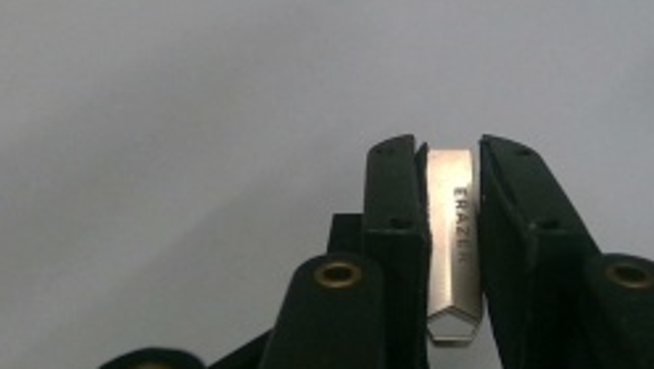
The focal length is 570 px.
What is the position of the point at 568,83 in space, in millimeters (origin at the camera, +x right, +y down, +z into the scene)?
(74, -31, 166)

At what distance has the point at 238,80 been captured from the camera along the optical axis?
0.165 meters

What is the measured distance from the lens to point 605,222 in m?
0.145

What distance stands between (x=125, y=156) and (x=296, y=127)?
1.75 inches

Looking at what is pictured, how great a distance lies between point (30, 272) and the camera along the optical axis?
13.8 centimetres

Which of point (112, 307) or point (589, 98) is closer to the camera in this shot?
point (112, 307)

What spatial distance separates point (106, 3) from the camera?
17.7 centimetres

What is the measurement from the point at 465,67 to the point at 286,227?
73mm

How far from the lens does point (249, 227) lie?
14.4 cm

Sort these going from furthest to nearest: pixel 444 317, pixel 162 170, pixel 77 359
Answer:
pixel 162 170 > pixel 77 359 > pixel 444 317

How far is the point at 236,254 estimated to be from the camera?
0.141 m

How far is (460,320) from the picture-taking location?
0.278 feet

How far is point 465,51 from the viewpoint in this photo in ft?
0.562

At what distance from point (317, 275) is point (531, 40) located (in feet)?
0.436

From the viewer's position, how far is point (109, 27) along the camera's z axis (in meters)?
0.173

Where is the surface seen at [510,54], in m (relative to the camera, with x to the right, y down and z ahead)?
(0.057, -0.041, 0.171)

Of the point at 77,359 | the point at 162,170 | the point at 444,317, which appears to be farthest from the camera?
the point at 162,170

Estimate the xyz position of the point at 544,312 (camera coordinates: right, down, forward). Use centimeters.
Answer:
(2.9, 1.7, 7.3)

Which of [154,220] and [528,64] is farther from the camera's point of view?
[528,64]

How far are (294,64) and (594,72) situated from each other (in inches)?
3.64

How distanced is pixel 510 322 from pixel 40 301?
10.5cm

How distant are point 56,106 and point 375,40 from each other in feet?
0.297

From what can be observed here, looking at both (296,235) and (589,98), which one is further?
(589,98)
